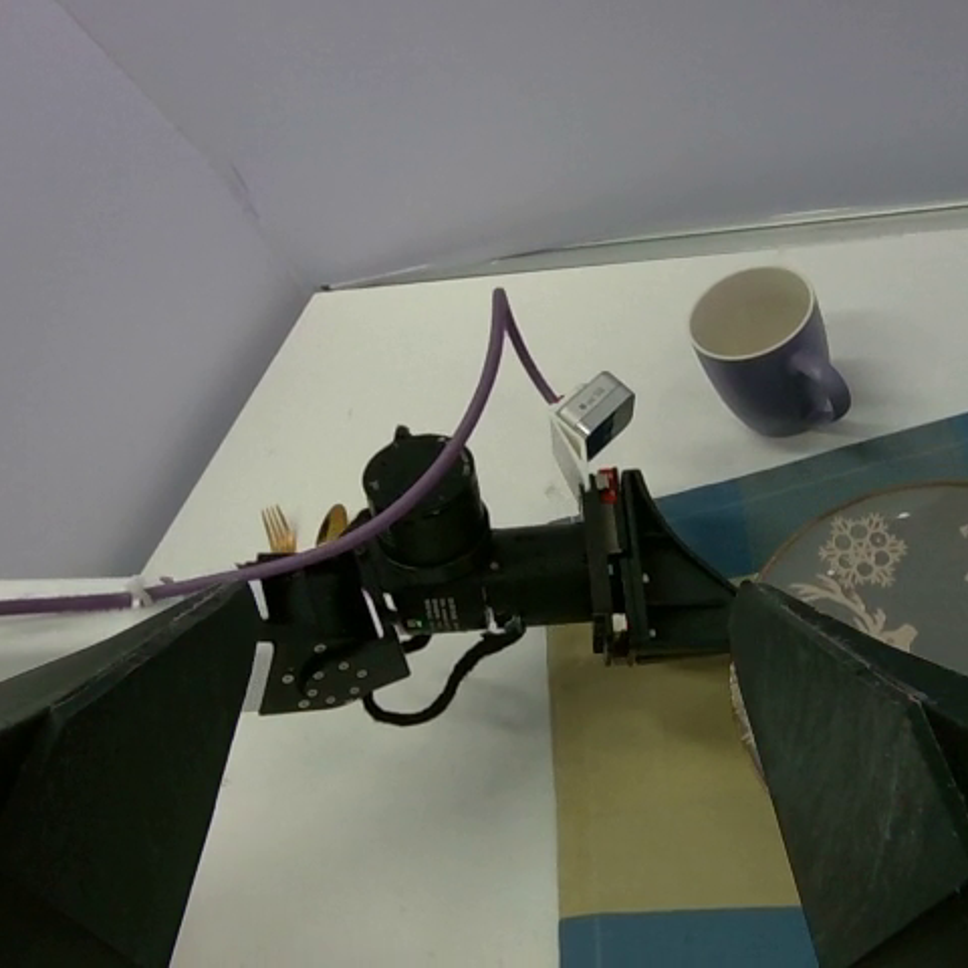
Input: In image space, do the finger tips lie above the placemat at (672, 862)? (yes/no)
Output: yes
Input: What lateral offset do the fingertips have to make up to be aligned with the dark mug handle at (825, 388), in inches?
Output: right: 7.8 in
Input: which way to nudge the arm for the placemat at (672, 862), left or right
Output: right
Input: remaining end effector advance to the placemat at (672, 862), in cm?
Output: 4.6 cm
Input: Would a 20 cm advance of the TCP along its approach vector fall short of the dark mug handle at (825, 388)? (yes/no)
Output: yes
